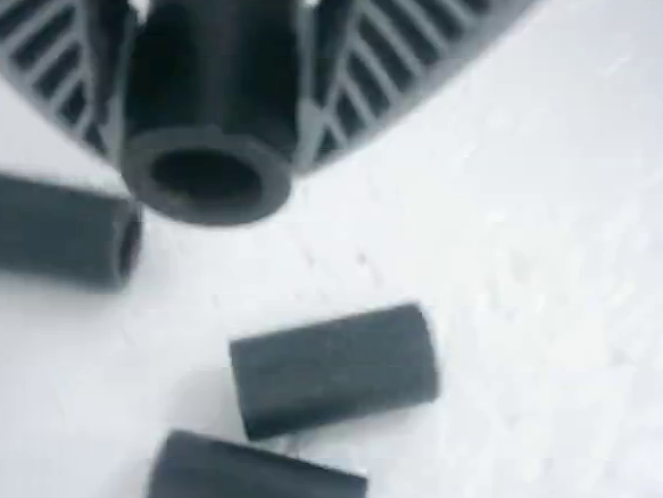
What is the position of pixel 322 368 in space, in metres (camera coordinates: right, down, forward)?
(-0.003, 0.045, 0.189)

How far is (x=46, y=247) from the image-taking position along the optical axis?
0.182 meters

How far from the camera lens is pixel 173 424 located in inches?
8.92

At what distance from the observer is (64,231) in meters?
0.180

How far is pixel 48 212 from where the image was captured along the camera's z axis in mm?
179

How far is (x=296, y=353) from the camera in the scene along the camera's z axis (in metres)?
0.190

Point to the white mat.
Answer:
[557, 248]

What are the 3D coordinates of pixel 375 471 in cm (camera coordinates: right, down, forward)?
(2.1, 10.3, 23.6)

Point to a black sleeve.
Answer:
(209, 166)

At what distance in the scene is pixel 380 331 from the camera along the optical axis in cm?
19.0

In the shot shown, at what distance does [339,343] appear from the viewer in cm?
19.0

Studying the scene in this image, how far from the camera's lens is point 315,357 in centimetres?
19.0
